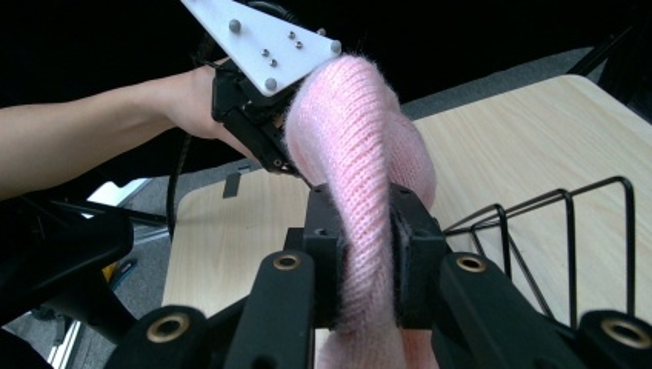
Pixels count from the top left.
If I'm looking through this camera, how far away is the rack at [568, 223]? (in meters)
About 0.323 m.
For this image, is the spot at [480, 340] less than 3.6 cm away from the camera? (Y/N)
N.
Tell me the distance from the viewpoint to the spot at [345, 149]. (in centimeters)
8.7 cm.
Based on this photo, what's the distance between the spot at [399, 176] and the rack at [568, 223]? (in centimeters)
Somewhere around 28.3 cm.
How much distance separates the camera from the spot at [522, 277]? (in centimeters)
Roughly 31.0 cm.
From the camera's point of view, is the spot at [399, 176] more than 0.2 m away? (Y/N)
N.
